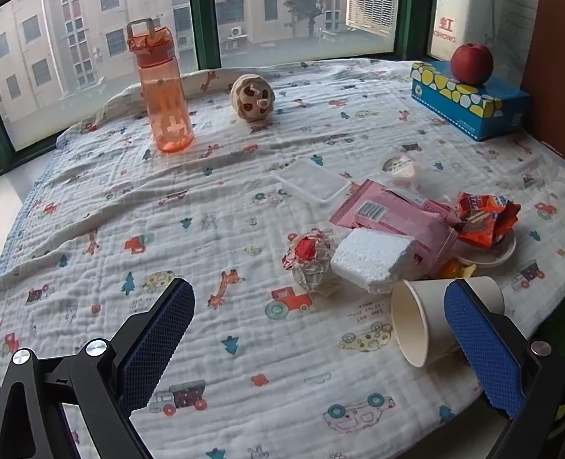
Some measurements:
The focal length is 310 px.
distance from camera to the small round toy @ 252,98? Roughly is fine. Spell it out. twenty-one inches
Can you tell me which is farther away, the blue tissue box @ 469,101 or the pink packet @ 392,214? the blue tissue box
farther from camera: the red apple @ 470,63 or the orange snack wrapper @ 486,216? the red apple
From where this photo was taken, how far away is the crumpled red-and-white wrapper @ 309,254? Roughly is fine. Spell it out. eleven inches
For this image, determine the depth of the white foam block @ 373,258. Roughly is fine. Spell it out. ten inches
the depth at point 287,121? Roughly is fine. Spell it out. twenty-two inches
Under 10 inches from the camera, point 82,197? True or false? false
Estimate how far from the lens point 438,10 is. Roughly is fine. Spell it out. thirty-three inches
